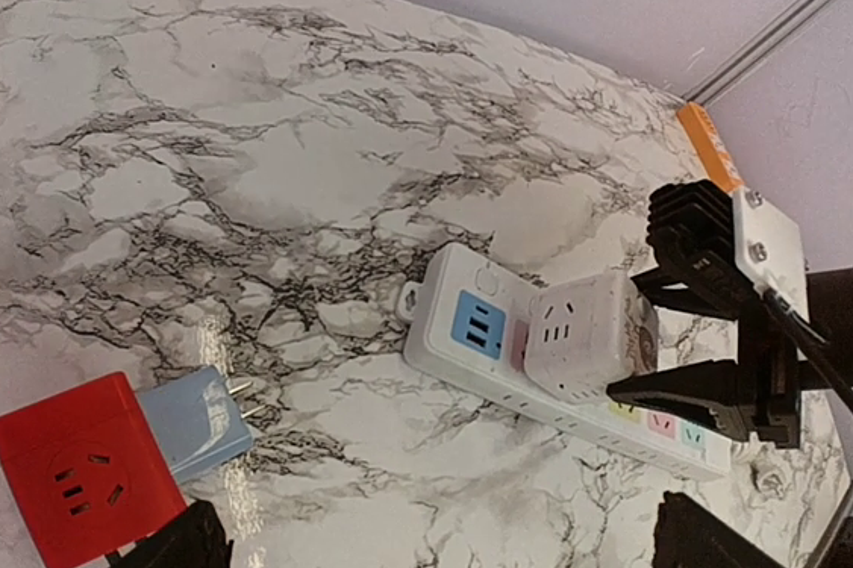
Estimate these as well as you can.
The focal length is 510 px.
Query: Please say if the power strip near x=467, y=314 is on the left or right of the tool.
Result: Right
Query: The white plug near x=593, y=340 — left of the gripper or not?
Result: No
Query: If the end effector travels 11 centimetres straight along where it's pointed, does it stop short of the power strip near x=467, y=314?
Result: Yes
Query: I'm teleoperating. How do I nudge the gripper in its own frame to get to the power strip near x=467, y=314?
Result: Right 1.7 centimetres / down 5.9 centimetres / forward 19.3 centimetres
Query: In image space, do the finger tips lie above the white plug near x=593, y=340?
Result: No
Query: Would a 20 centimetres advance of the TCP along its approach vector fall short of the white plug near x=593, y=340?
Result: No
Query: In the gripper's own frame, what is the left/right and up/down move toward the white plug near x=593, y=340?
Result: Right 7.7 centimetres / down 4.8 centimetres
